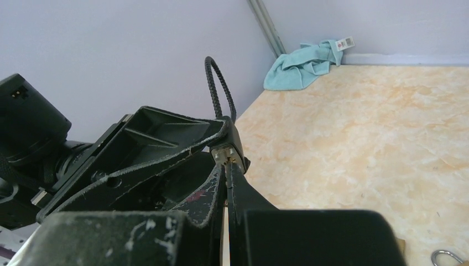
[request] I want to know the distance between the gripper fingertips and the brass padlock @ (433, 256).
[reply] 35.8 centimetres away.
